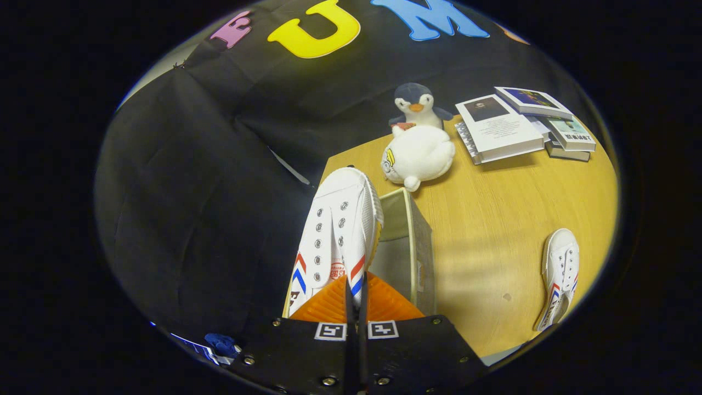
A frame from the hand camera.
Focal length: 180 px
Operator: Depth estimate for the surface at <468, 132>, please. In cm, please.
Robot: 38.5 cm.
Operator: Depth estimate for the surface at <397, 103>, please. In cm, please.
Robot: 40.4 cm.
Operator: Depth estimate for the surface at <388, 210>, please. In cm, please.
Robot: 28.0 cm.
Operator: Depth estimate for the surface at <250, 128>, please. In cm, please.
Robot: 77.2 cm.
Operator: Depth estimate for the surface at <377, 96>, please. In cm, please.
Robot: 57.1 cm.
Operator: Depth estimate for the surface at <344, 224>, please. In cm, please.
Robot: 14.8 cm.
